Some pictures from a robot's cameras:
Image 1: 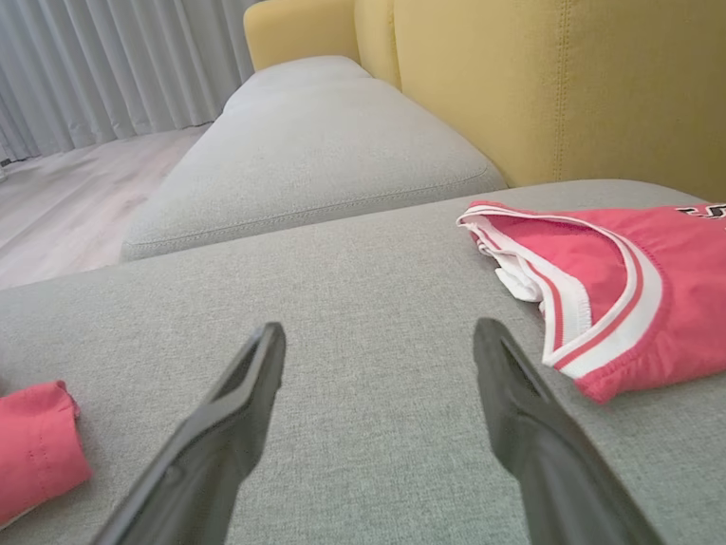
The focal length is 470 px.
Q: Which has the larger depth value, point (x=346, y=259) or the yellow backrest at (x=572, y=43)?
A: the yellow backrest at (x=572, y=43)
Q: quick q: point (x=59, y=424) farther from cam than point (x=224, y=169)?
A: nope
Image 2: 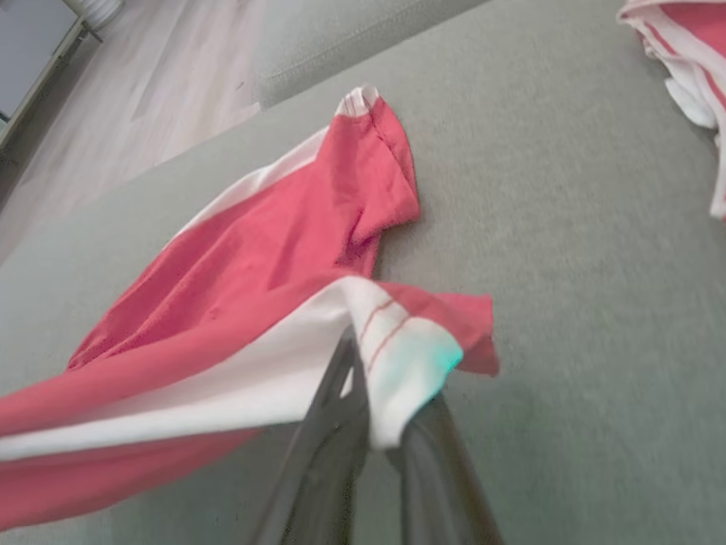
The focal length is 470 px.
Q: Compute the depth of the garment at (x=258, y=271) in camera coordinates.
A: 0.322 m
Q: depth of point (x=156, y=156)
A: 1.523 m
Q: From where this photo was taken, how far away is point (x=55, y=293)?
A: 0.495 m
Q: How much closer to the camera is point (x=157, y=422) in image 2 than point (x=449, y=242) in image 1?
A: 0.213 m
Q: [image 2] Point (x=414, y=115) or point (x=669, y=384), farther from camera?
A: point (x=414, y=115)
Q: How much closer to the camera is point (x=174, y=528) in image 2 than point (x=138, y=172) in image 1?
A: 2.203 m
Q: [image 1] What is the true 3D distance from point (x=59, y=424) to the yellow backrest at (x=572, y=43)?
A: 0.591 m
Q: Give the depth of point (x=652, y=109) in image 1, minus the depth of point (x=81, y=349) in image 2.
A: 0.215 m
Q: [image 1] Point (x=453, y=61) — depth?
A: 0.894 m
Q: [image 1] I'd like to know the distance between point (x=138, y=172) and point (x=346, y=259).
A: 2.465 m
